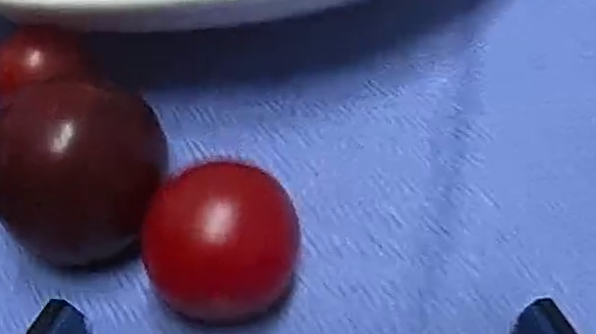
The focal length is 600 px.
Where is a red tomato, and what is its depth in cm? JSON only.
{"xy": [220, 227], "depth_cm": 10.5}
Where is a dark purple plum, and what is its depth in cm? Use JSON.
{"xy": [73, 171], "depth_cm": 10.8}
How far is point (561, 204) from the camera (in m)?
0.133
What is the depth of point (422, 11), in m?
0.168
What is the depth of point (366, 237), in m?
0.130
